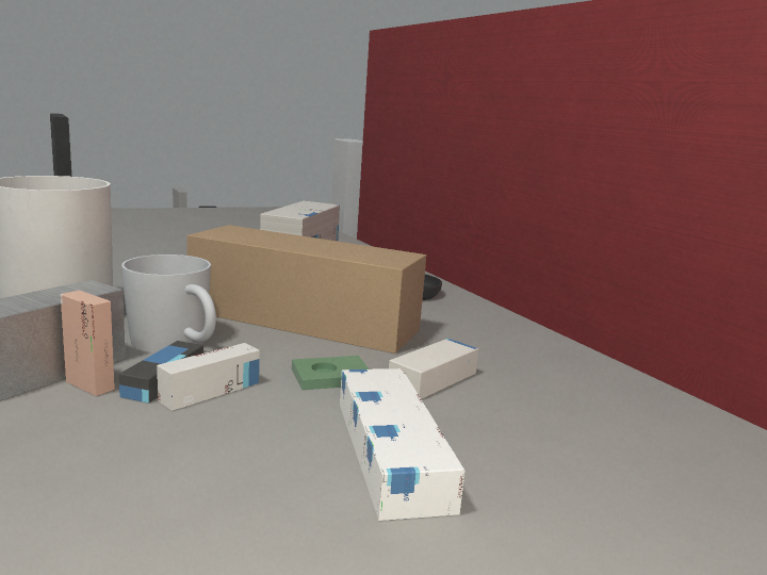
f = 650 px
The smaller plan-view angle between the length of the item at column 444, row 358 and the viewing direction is 40°.
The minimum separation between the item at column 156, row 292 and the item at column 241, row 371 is 4.0 cm.
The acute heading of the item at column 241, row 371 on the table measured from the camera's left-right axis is 47°.
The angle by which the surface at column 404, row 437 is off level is 0°.
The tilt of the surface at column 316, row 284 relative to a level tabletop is 90°.
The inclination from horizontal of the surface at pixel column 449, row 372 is 90°.
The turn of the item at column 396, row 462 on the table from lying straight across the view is 78°.
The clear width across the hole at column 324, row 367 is 2.4 cm.
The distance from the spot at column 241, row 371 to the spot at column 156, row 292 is 12.4 cm.
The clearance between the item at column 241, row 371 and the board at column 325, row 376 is 3.5 cm.
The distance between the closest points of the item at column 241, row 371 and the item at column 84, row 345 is 4.5 cm.
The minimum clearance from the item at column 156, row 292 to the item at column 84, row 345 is 6.7 cm.
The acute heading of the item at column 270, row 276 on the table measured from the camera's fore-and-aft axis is 70°.
